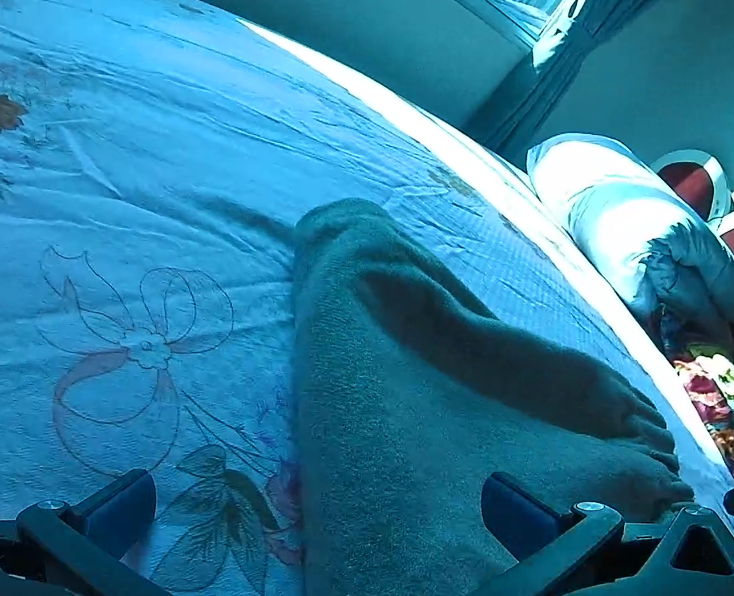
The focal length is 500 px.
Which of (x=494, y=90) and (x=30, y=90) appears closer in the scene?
(x=30, y=90)

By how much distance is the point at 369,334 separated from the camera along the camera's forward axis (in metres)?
0.218

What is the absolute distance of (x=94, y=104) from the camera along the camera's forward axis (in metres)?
0.323

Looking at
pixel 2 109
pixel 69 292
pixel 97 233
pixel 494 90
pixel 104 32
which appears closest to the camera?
pixel 69 292

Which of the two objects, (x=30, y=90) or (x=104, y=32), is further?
(x=104, y=32)

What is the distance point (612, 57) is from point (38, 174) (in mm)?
2029

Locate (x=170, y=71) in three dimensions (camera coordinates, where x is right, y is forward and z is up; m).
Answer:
(-0.197, 0.455, 0.244)

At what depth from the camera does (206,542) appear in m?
0.133

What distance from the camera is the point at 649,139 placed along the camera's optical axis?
1628 millimetres

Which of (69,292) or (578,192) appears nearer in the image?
(69,292)

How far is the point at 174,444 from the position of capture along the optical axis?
155mm

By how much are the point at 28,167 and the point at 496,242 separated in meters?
0.507

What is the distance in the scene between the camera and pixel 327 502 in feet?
0.503

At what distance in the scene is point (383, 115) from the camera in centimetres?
83.2

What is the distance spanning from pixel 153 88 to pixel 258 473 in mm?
381

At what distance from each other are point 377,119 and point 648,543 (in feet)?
2.508

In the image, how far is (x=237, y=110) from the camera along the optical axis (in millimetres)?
454

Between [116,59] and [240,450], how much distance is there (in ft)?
1.429

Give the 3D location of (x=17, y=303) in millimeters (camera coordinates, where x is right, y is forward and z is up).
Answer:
(-136, 161, 2)

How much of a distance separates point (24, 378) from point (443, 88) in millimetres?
1831

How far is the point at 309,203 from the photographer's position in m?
0.371

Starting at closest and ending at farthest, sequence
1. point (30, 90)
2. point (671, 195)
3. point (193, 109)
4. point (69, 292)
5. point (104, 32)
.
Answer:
point (69, 292)
point (30, 90)
point (193, 109)
point (104, 32)
point (671, 195)

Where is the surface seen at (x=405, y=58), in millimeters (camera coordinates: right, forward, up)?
(152, 1627, 858)
